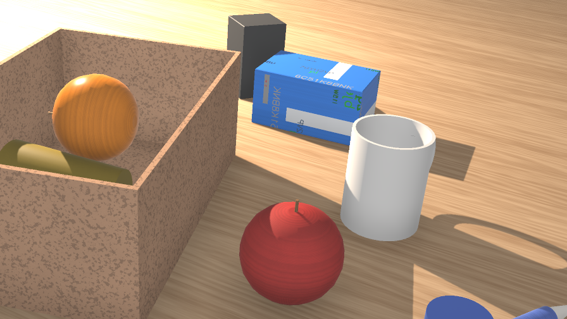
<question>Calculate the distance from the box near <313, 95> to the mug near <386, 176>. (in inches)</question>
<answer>The distance is about 8.8 in.</answer>
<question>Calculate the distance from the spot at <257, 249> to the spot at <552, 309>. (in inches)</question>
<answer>The distance is about 9.4 in.</answer>
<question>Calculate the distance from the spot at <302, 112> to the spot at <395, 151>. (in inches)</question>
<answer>The distance is about 9.4 in.</answer>
